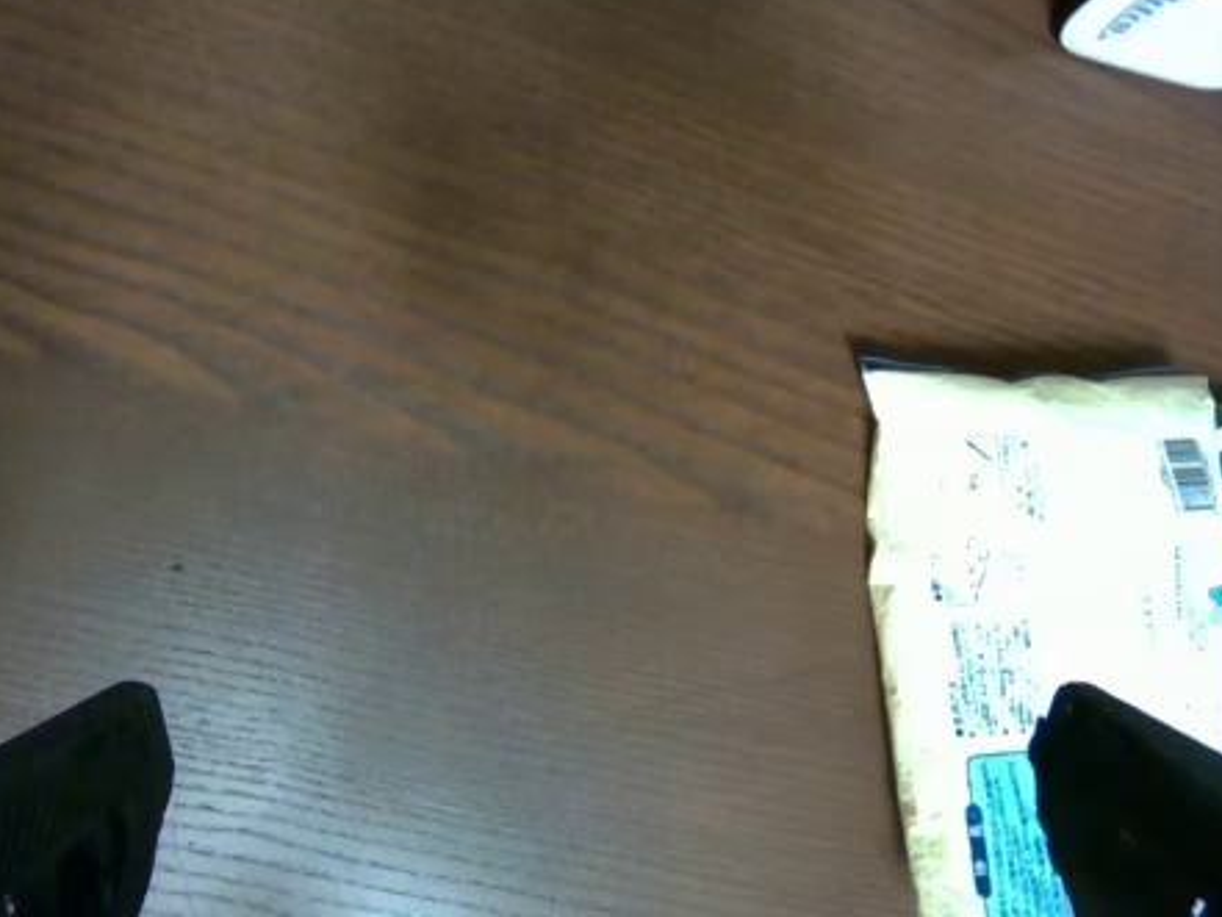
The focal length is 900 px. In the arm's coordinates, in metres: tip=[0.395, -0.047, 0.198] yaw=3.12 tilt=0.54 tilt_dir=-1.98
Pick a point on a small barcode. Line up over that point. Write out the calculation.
Small barcode: at (1187, 464)
Spot straight below the gripper: (451, 545)
Error right in the picture ≈ 0.238 m
Error up in the picture ≈ 0.029 m
Picture right, in the arm's axes = (cos(yaw), sin(yaw)) = (cos(3.12), sin(3.12)) = (-1.000, 0.022)
Picture up, in the arm's axes = (-sin(yaw), cos(yaw)) = (-0.022, -1.000)
Move = error right × picture right + error up × picture up = 0.238 × (-1.000, 0.022) + 0.029 × (-0.022, -1.000) = (-0.239, -0.024) m
New position = tip + move = (0.395, -0.047) + (-0.239, -0.024) = (0.156, -0.071) m
Distance to move = √((-0.239)² + (-0.024)²) = 0.240 m
Lined up before the move (within 0.02 m)? 0.240 ≥ 0.02, so no
